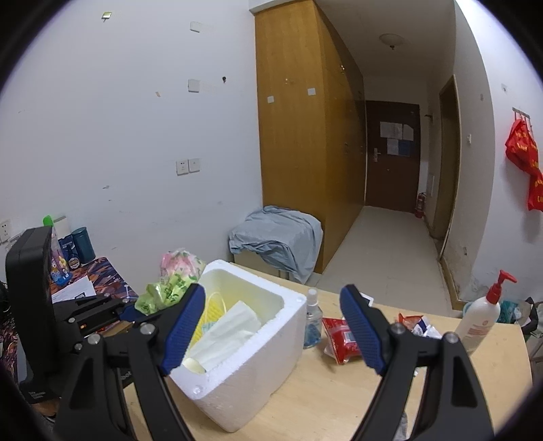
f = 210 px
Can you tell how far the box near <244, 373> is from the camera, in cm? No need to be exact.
17 cm.

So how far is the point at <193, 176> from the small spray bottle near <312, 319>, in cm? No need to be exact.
114 cm.

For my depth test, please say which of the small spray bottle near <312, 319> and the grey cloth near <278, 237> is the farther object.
The grey cloth.

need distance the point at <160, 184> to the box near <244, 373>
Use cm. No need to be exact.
109 cm.

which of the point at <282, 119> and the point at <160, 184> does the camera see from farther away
The point at <282, 119>.

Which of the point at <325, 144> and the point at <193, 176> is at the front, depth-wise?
The point at <193, 176>.

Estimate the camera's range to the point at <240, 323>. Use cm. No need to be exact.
27 cm.

